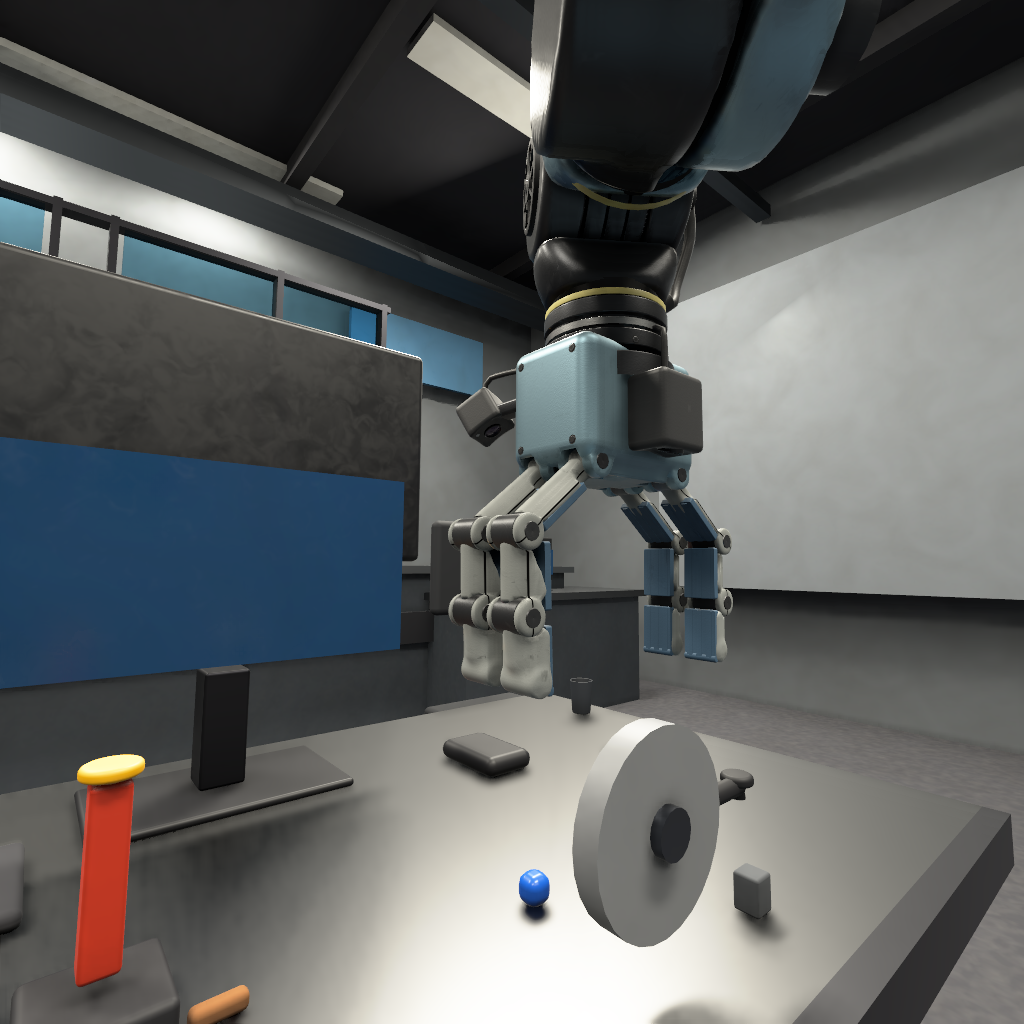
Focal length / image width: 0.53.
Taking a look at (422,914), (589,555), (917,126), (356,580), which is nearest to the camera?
(422,914)

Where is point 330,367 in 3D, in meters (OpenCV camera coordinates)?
(-0.299, -0.238, 0.934)

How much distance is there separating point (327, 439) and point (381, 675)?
295.6 cm

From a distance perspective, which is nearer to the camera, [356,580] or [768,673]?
[356,580]

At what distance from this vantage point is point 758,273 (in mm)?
4307

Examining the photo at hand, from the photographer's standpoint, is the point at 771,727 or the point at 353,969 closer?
the point at 353,969

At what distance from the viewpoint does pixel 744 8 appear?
17.5cm

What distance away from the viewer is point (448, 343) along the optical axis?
584.7 centimetres

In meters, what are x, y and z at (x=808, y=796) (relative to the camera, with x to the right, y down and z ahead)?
(0.424, 0.407, 0.810)

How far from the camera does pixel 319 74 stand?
3630mm

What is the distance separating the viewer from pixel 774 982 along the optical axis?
0.45 meters

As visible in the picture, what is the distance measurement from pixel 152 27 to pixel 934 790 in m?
5.91

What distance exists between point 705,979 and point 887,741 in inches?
152.26

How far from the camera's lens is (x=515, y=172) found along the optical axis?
4.52 metres

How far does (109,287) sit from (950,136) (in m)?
5.02

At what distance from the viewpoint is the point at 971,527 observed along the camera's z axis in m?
3.23

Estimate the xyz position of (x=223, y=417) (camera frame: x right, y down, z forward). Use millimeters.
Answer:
(-420, -137, 824)

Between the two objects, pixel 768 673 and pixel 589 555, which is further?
pixel 589 555

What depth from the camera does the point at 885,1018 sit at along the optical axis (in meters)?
0.44

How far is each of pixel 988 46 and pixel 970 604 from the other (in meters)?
3.36

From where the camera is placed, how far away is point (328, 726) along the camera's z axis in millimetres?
3354

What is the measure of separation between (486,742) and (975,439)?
11.890 ft

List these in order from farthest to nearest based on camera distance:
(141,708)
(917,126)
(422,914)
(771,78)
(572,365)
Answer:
(917,126) > (141,708) > (422,914) > (572,365) > (771,78)
